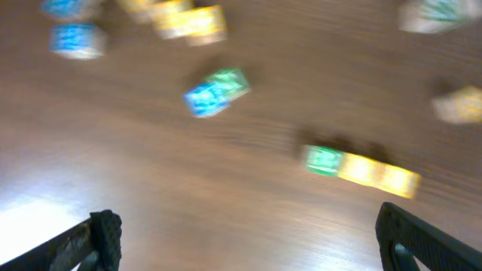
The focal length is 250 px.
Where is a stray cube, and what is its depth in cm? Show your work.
Pixel: (228, 77)
Edges: (220, 70), (235, 98)
Size in the image = √((235 − 220)² + (98 − 70)²) = 32 px
Real size ≈ 3.7 cm
Depth = focal length × real size ÷ size in the image = 250 × 3.7 ÷ 32 = 28.9 cm
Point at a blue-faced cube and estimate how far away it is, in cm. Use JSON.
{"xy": [77, 41], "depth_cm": 28.7}
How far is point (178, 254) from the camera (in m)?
0.31
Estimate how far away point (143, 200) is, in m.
0.31
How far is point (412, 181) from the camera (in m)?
0.31
